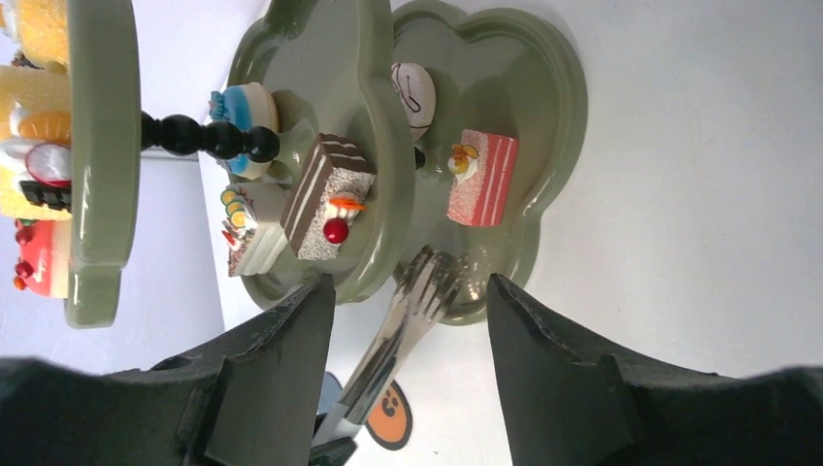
Drag the blue-and-white round toy sweet horizontally toward the nearest side edge of the frame. Which of its sides is at the front, right or left?
[a] right
[b] left

[b]

To tap the blue-and-white round toy sweet on the edge farthest from the gripper, which edge should the gripper aim for, right or left as seen by the camera?
[a] right
[b] left

[b]

Measuring distance in pixels from the image's bottom edge, which of the blue-and-white round toy sweet or the cherry at pixel (335, 228) is closer?
[a] the blue-and-white round toy sweet
[b] the cherry

[b]

